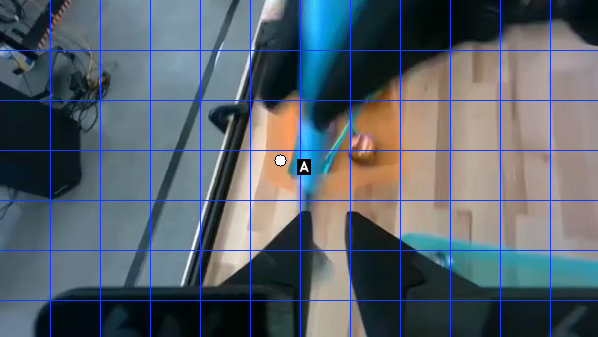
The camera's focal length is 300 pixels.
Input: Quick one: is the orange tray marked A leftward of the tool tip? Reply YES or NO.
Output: YES.
